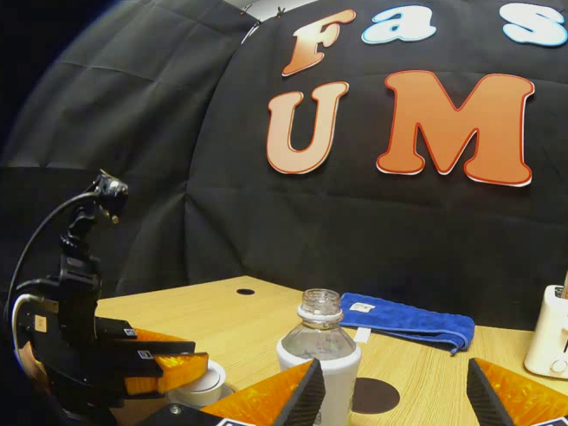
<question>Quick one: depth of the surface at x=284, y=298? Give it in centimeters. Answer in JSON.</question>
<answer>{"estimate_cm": 69.1}</answer>
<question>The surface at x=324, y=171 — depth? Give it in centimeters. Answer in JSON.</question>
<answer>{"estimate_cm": 68.9}</answer>
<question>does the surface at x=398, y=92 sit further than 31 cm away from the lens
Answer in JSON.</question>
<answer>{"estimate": true}</answer>
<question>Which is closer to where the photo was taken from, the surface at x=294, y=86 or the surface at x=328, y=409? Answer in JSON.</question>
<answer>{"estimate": "surface at x=328, y=409"}</answer>
